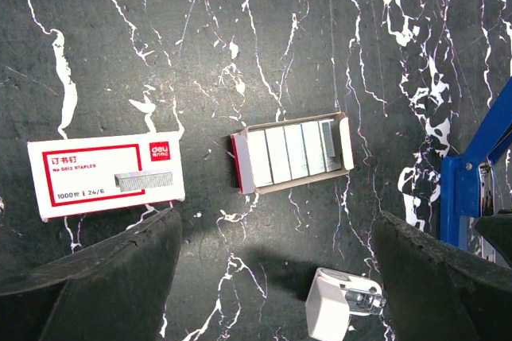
- Looking at the picture, what's the actual width of the red-and-white box located at x=101, y=173 in millimetres? Roughly is fine. Digits only.
= 36
- Depth estimate for the red-and-white box located at x=101, y=173, please. (Unit: millimetres) Roughly is fine. Digits only.
= 171
